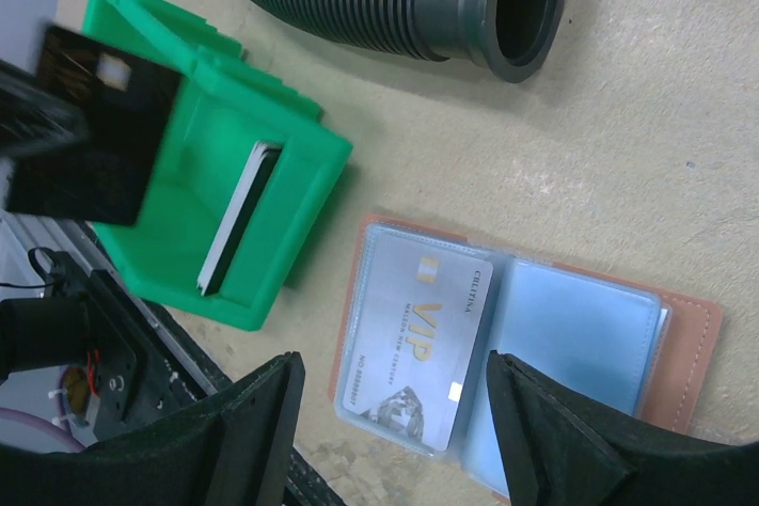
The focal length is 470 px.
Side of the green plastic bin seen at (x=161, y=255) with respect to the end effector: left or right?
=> left
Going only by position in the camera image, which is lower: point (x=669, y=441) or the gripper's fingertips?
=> point (x=669, y=441)
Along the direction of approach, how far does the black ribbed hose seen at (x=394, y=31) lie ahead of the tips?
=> 4.5 inches
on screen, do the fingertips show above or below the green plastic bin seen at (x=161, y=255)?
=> below
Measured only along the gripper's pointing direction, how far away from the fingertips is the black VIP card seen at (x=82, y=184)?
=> 3.2 inches
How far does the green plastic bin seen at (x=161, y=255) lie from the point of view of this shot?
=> 10.5 inches
